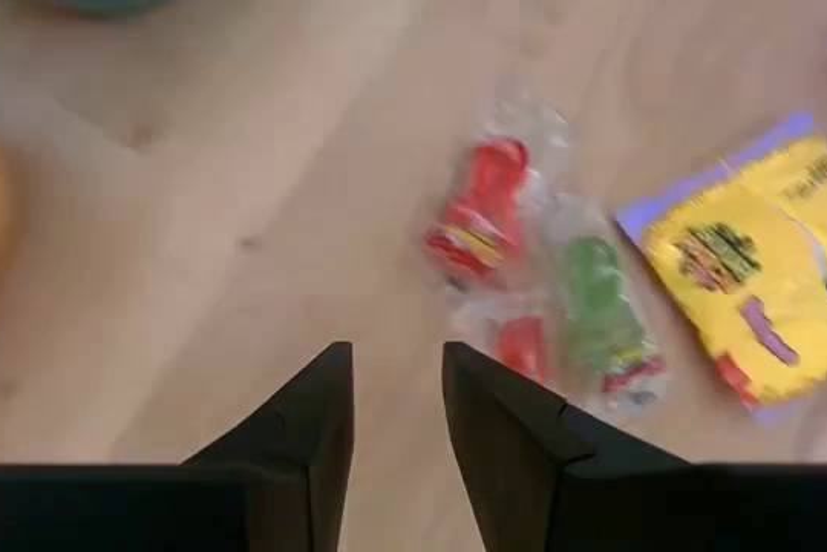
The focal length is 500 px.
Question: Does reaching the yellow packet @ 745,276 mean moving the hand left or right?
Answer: right

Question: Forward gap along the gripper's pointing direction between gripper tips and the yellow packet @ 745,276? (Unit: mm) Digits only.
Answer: 53

